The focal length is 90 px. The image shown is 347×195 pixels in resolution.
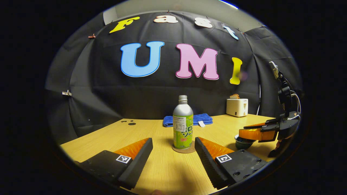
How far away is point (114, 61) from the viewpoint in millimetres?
474

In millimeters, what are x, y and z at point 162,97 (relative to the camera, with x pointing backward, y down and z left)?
(-583, -14, 67)

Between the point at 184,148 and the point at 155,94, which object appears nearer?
the point at 184,148

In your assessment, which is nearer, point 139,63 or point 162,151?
point 162,151

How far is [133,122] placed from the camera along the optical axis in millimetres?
561

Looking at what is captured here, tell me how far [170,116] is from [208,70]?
0.489 meters

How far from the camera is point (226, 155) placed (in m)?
0.061

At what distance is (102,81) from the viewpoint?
1.597ft

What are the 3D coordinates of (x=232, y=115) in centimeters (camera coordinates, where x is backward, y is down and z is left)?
(-67.7, 18.2, -57.8)

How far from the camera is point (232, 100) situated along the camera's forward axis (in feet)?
2.186

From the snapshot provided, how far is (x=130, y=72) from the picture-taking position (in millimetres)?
509

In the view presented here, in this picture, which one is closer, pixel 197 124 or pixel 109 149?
pixel 109 149

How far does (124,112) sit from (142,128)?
0.772 ft

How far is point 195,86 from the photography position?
1.992 ft

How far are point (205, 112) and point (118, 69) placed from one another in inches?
30.70

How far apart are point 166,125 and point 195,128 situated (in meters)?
0.171

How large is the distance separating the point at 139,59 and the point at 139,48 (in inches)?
4.20

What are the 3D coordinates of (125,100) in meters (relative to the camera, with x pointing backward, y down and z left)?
(-0.553, 0.014, 0.338)

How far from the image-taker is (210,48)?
55.2 cm

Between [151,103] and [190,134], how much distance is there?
401 millimetres

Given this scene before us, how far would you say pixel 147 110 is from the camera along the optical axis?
595mm
